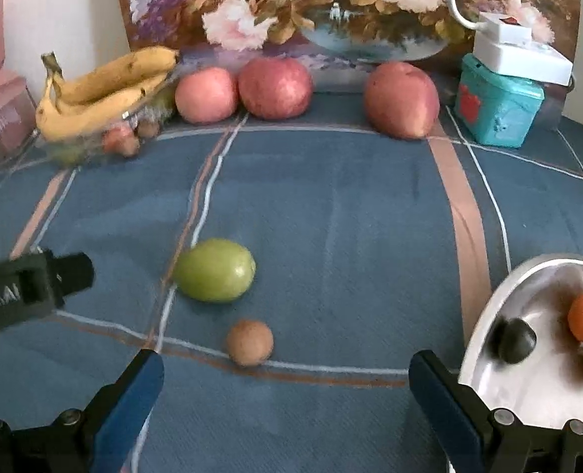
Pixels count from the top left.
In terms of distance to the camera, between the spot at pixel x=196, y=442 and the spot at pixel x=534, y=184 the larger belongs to the spot at pixel x=534, y=184.
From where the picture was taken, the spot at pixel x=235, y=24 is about 288 millimetres away.
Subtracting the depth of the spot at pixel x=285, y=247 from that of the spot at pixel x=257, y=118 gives 102 millimetres.
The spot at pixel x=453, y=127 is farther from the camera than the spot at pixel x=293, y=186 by 50 millimetres.
